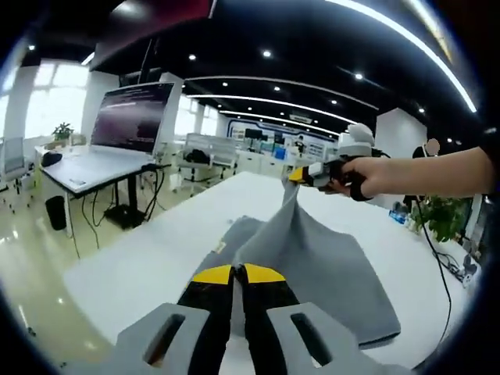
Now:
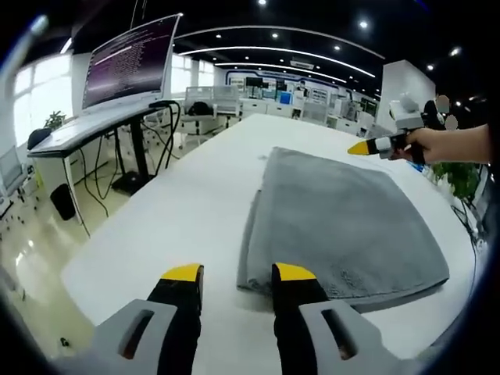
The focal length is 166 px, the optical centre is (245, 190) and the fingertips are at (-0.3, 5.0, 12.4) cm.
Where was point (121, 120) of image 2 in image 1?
[119, 177]
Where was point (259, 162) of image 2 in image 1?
[226, 225]
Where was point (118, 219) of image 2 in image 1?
[111, 252]
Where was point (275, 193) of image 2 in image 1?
[225, 254]
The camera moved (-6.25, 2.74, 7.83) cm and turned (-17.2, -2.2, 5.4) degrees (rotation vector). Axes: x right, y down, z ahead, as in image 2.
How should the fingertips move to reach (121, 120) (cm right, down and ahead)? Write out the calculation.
Match in image 1: (119, 177)
Lens distortion: too large to triangulate
Depth ≈ 19.6 cm
Right of the camera ≈ -20.2 cm
Down from the camera ≈ -11.3 cm
Offset = (right, down, depth) − fingertips = (-20.2, -11.3, 19.6) − (-0.3, 5.0, 12.4) = (-19.9, -16.3, 7.2) cm
Is that point where the fingertips would close? no
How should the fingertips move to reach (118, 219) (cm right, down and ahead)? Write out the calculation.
Match in image 1: (111, 252)
Lens distortion: too large to triangulate
Depth ≈ 16.8 cm
Right of the camera ≈ -16.7 cm
Down from the camera ≈ 3.8 cm
Offset = (right, down, depth) − fingertips = (-16.7, 3.8, 16.8) − (-0.3, 5.0, 12.4) = (-16.4, -1.2, 4.4) cm
Is that point where the fingertips would close? no
